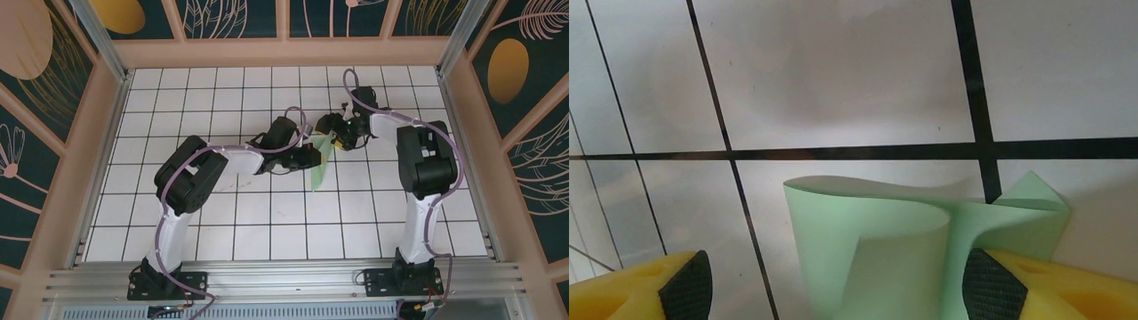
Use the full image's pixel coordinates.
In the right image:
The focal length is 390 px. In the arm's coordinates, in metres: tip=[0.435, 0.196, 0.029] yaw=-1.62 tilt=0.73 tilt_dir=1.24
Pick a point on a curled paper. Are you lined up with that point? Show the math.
Curled paper: at (896, 279)
Going straight down, the gripper lands at: (881, 238)
Offset right in the picture ≈ 0.005 m
Offset up in the picture ≈ -0.011 m
Picture right, in the arm's axes = (cos(yaw), sin(yaw)) = (cos(-1.62), sin(-1.62)) = (-0.049, -0.999)
Picture up, in the arm's axes = (-sin(yaw), cos(yaw)) = (0.999, -0.049)
Move = offset right · picture right + offset up · picture up = 0.005 · (-0.049, -0.999) + (-0.011) · (0.999, -0.049) = (-0.011, -0.004) m
Goal = tip + move = (0.435, 0.196) + (-0.011, -0.004) = (0.424, 0.192) m
Length of the move = √((-0.011)² + (-0.004)²) = 0.012 m
Lined up (within 0.02 m)? 0.012 < 0.02, so yes
